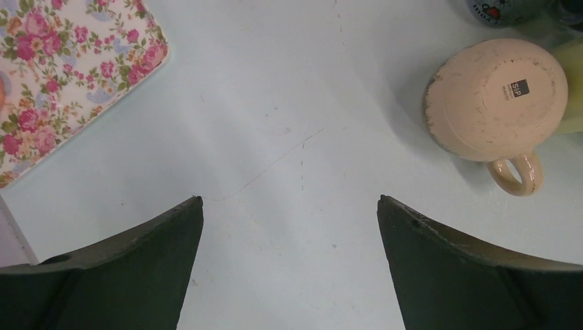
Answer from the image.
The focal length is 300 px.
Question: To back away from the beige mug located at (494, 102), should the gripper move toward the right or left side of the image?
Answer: Left

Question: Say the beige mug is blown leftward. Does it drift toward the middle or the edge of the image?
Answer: The middle

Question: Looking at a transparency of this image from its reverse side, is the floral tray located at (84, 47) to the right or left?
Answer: Right

